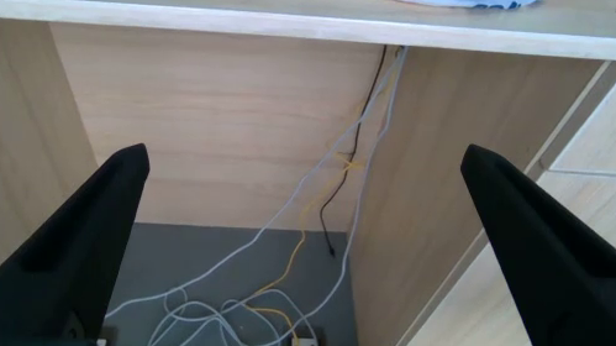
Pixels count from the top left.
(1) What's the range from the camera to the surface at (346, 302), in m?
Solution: 1.227
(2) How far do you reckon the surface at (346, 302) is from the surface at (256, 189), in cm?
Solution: 41.9
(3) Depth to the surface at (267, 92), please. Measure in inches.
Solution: 38.9
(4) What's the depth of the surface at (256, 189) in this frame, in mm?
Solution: 1224
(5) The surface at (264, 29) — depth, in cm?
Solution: 34.3
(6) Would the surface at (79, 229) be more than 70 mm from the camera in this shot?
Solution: yep
